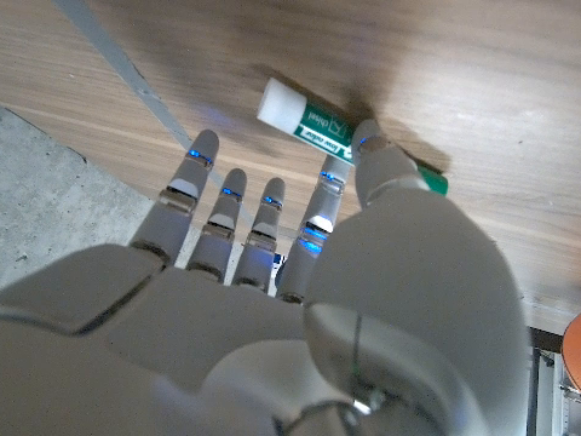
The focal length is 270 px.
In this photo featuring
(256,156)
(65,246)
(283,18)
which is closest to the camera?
(283,18)

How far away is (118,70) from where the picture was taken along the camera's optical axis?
0.542 ft

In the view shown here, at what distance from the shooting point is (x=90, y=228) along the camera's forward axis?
42.3 centimetres

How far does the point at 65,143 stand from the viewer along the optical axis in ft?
1.12

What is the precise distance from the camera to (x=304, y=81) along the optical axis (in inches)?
5.03

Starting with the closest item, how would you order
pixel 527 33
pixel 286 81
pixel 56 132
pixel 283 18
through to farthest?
pixel 527 33 → pixel 283 18 → pixel 286 81 → pixel 56 132

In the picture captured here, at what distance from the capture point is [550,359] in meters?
1.99

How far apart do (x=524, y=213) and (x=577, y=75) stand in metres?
0.12

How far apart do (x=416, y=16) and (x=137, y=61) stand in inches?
5.58

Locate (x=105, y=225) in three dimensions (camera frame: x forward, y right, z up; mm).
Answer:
(451, -303, -12)

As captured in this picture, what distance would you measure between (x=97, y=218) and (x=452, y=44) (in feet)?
1.64

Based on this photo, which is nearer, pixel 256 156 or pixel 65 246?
pixel 256 156

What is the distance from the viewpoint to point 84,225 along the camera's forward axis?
16.24 inches

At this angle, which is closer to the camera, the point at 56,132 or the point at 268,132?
the point at 268,132

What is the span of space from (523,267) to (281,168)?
26.6 cm

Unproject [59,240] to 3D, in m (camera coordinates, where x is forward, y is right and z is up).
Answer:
(0.381, -0.319, -0.029)

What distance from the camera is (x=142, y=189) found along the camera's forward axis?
0.46 metres

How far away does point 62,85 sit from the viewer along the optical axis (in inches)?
8.04

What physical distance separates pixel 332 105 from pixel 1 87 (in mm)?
294

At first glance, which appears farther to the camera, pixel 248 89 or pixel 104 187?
pixel 104 187

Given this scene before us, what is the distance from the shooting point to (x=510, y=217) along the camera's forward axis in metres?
0.19

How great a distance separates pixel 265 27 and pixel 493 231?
0.22 m

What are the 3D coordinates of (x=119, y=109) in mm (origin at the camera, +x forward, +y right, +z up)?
(213, -132, 77)
